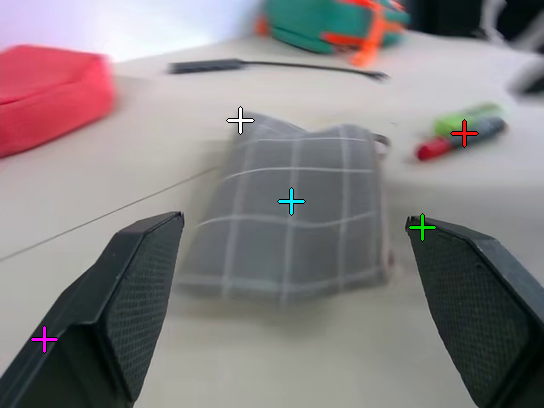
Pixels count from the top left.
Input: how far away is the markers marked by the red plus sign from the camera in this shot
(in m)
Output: 0.322
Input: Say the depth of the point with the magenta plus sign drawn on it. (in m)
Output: 0.052
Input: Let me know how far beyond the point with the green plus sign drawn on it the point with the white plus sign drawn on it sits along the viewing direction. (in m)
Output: 0.214
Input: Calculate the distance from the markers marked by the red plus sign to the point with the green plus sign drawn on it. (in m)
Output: 0.283
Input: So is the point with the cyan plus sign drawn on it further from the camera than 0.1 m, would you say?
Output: Yes
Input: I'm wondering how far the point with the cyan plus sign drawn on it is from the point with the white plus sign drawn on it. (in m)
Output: 0.128
